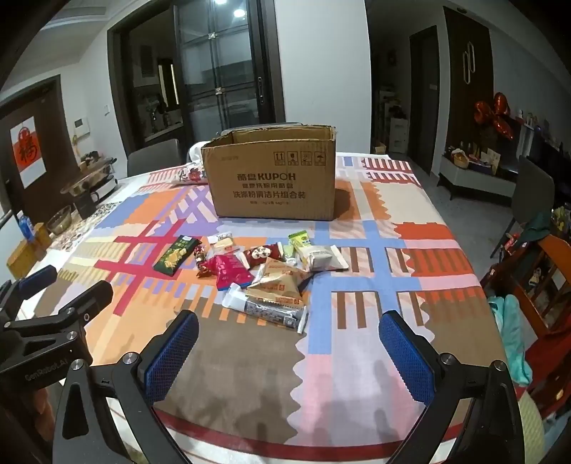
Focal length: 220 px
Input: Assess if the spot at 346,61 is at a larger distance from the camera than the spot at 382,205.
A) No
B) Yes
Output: B
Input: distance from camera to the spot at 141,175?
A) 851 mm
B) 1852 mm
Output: A
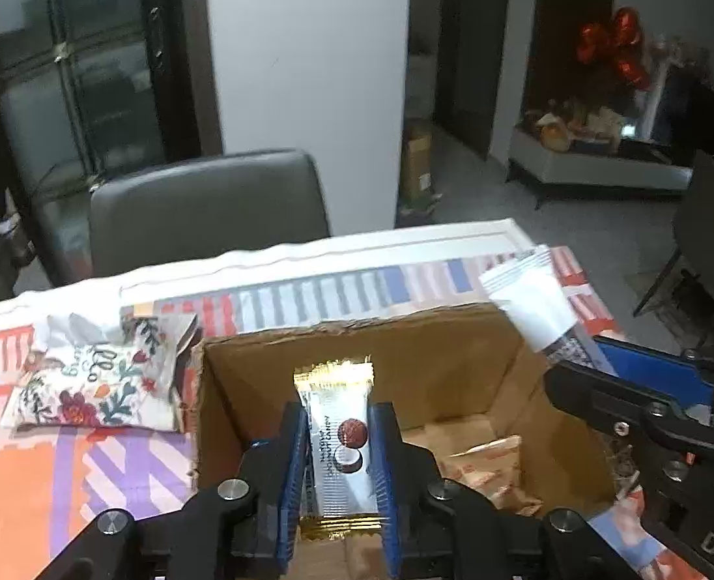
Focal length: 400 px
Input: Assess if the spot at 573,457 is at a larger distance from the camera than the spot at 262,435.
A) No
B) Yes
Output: A
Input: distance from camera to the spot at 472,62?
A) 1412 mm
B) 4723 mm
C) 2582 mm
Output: C
